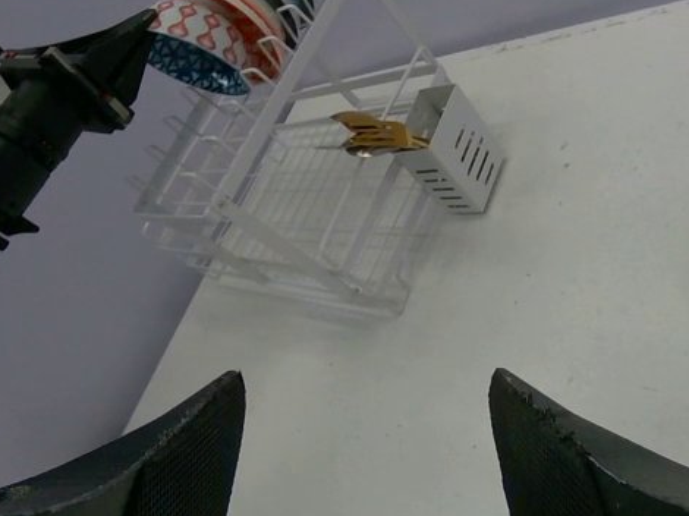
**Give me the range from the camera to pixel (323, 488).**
56.9 centimeters

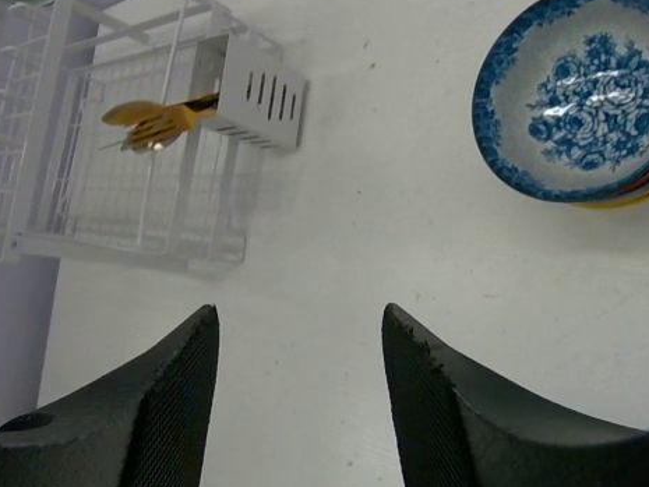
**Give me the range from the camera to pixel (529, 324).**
41.3 centimeters

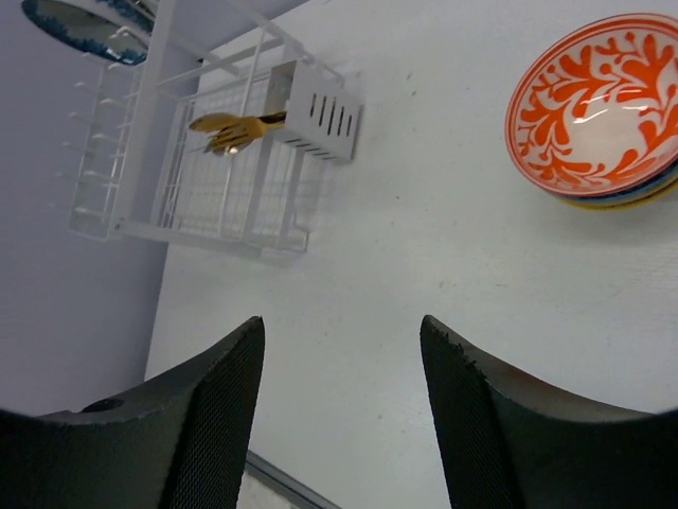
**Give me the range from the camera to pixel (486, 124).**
42.5 centimeters

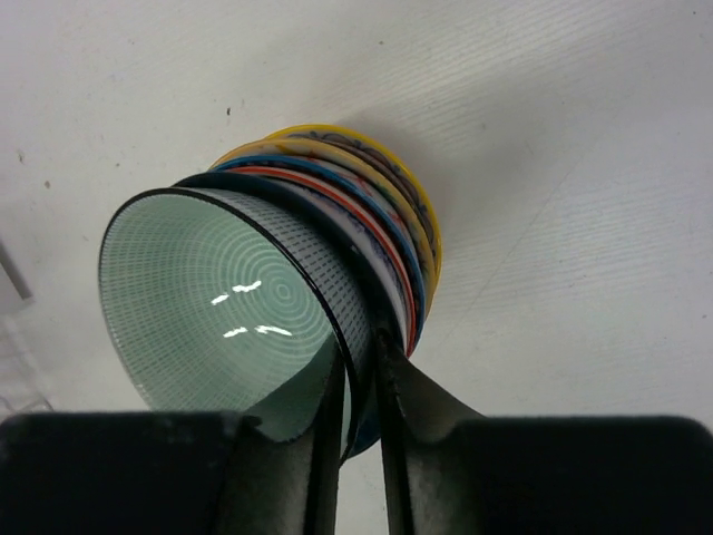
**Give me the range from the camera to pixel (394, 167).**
19.1 centimeters

